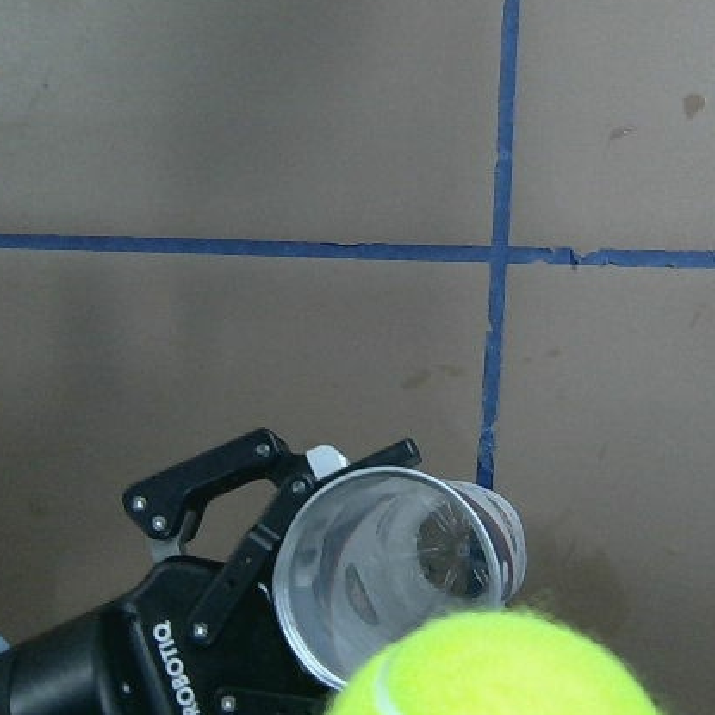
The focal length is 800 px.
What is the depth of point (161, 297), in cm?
52.2
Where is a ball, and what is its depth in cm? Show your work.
Location: (498, 707)
Opposite edges: (335, 698), (650, 698)
Size in the image = 650 - 335 = 315 px
Actual size ~ 6.1 cm
Depth = focal length * actual size / size in the image = 800 * 6.1 / 315 = 15.5 cm
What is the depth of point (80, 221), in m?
0.539
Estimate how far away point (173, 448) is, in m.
0.510
